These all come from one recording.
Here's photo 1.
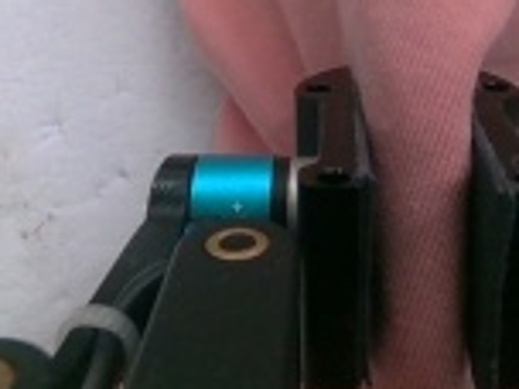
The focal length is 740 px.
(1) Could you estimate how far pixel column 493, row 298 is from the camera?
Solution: 0.082m.
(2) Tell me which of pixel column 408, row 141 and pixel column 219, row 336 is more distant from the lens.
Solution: Pixel column 408, row 141.
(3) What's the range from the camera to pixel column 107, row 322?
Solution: 0.071m.
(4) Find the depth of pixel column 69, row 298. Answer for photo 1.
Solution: 0.126m.
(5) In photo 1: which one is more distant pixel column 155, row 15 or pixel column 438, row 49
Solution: Pixel column 155, row 15.
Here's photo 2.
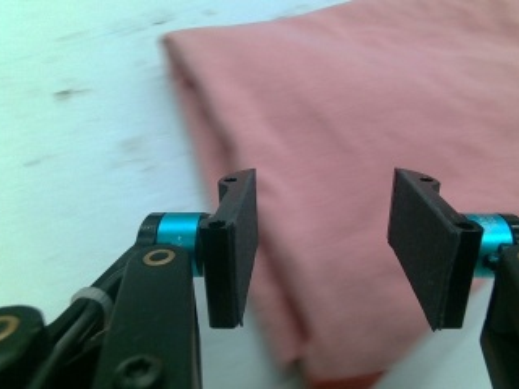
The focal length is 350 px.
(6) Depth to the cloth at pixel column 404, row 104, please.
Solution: 0.166m.
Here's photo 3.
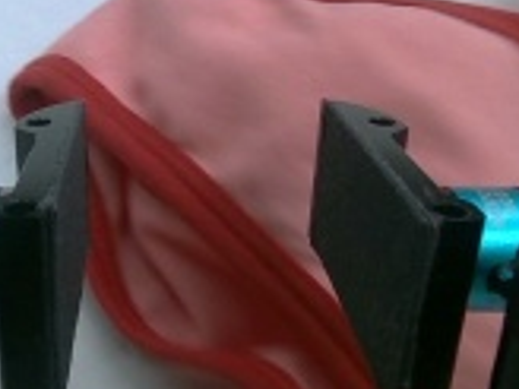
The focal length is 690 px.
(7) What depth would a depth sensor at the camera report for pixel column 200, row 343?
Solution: 0.133m.
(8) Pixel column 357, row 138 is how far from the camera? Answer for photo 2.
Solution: 0.154m.
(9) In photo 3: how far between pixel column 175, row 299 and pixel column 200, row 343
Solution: 0.012m.
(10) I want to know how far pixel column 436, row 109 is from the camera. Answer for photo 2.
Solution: 0.164m.
